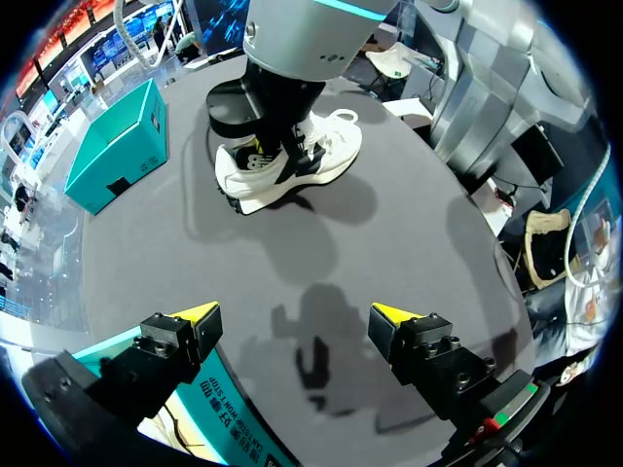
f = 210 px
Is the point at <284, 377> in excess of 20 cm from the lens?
yes
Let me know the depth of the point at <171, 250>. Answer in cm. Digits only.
32.8
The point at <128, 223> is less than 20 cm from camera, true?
no
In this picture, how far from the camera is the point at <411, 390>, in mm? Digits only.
233
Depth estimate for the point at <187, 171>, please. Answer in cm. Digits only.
39.6
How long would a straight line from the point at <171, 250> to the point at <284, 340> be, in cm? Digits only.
25.8
